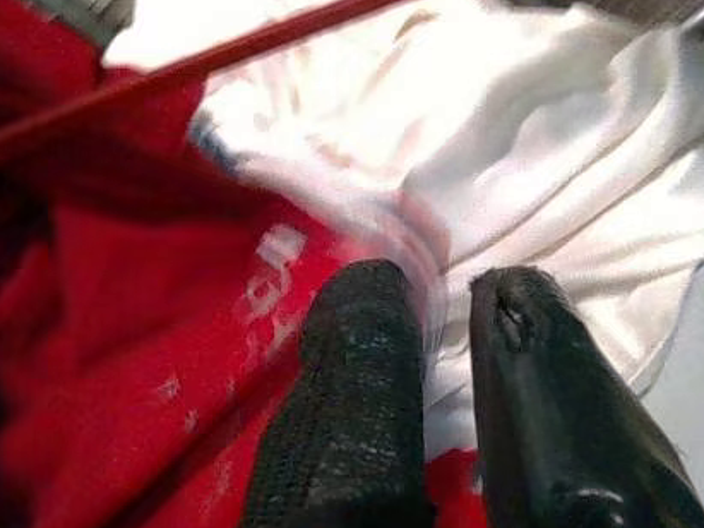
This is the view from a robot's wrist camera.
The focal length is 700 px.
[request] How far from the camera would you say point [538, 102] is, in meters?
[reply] 0.224 m.
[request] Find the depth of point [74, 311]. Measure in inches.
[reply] 7.3 in.
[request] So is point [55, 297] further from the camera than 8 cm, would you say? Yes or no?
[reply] Yes.
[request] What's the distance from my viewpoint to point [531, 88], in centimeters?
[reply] 22.7 cm.
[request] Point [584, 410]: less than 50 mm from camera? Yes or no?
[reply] No.
